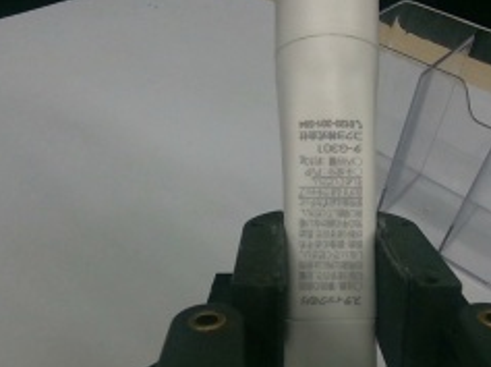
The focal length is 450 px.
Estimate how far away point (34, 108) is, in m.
0.315
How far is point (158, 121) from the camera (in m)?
0.318
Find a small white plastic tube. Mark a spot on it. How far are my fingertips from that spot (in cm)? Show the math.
Where the fingertips would meet: at (322, 249), depth ≈ 11.2 cm
Small white plastic tube: at (326, 3), depth ≈ 8.2 cm
Forward = object depth − fingertip depth = 8.2 − 11.2 = -3.0 cm
Right of the fingertips ≈ -0.2 cm
Down from the fingertips ≈ -4.7 cm
Distance = √(forward² + right² + down²) = √((-3.0)² + (-0.2)² + (-4.7)²) = 5.6 cm
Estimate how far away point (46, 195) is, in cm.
26.0
